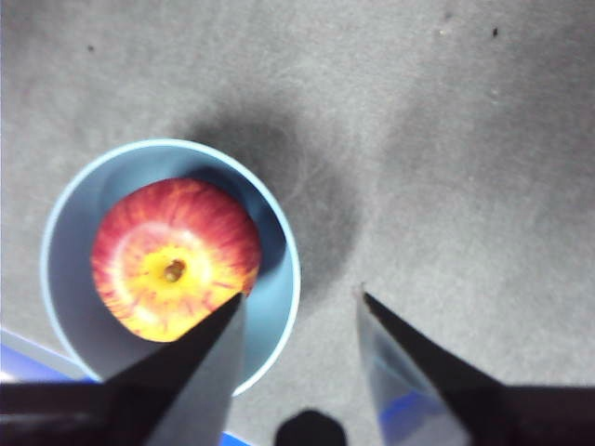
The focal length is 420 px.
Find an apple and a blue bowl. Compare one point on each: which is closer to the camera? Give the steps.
Apple: at (177, 251), depth: about 17.9 cm
Blue bowl: at (99, 344), depth: about 20.7 cm
Compare the depths: 17.9 < 20.7
Closer: apple
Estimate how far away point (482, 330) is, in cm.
22.0
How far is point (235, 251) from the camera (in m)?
0.18
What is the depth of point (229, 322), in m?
0.12
